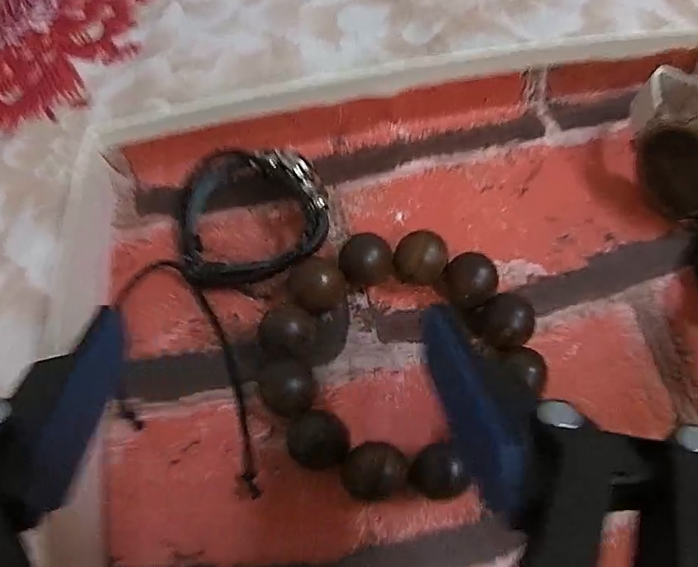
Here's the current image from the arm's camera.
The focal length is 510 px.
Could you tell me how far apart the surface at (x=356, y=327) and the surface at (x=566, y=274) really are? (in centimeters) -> 8.3 centimeters
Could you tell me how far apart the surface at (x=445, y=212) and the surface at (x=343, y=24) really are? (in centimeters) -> 15.0 centimeters
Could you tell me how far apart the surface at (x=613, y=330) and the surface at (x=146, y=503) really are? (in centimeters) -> 17.1 centimeters
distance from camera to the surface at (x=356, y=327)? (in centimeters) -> 18.0 centimeters
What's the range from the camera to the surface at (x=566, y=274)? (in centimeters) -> 18.4 centimeters
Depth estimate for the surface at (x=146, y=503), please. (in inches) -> 5.9 inches
